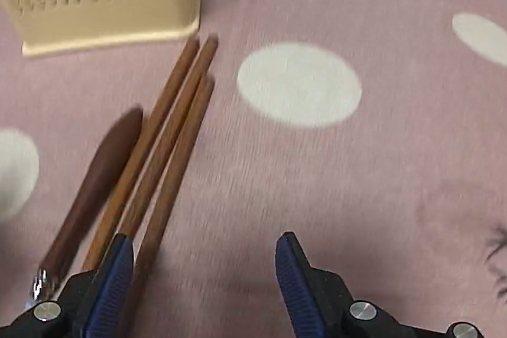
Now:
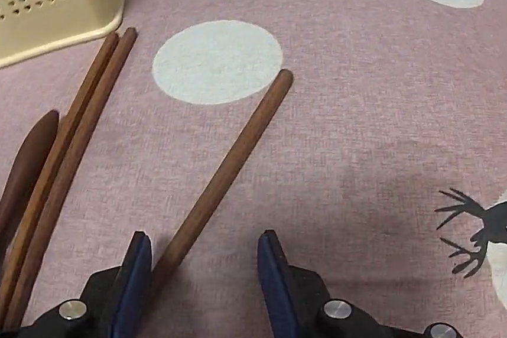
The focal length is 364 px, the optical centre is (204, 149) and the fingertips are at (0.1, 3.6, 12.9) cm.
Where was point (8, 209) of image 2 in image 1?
[87, 204]
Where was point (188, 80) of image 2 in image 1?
[274, 98]
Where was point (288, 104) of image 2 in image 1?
[369, 135]
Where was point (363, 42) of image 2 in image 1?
[428, 86]
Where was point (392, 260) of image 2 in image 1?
[452, 282]
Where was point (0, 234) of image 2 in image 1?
[75, 230]
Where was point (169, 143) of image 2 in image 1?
[261, 157]
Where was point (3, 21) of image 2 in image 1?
[79, 4]
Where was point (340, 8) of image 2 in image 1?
[406, 50]
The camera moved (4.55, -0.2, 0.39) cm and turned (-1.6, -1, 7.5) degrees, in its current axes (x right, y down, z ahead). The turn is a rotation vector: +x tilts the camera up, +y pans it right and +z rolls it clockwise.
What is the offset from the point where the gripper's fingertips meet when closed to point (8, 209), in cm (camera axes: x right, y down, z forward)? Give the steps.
Same point in image 1: (87, 204)
Lens distortion: too large to triangulate
Depth by eye ≈ 15.1 cm
Right of the camera ≈ -9.1 cm
Down from the camera ≈ 2.8 cm
Offset = (right, down, depth) - fingertips = (-9.1, 2.8, 15.1) - (0.1, 3.6, 12.9) = (-9.2, -0.8, 2.2) cm
If I closed now, would that point be between the fingertips? no
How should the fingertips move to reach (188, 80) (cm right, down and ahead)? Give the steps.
Same point in image 1: (274, 98)
Lens distortion: small
Without the rotation = (274, 98) rotated by (1.6, 1, -7.5) degrees = (273, 78)
Shift in x = 273 - 188 = 85 px
Pixels from centre = 273 - 204 = 69 px
Depth = (focal length × move right - pixels from centre × move ahead) / shift = (364 × 4.55 - 69 × 0.39) / 85 = (1656.2 - 26.91) / 85 = 1629.29 / 85 = 19.2 cm
Right of the camera = (x - centre x) × depth / focal length = (188 - 204) × 19.2 / 364 = -0.8 cm
Down from the camera = (y - centre y) × depth / focal length = (80 - 149) × 19.2 / 364 = -3.6 cm
Offset = (right, down, depth) - fingertips = (-0.8, -3.6, 19.2) - (0.1, 3.6, 12.9) = (-0.9, -7.2, 6.3) cm
If I closed now, would that point be between the fingertips? no
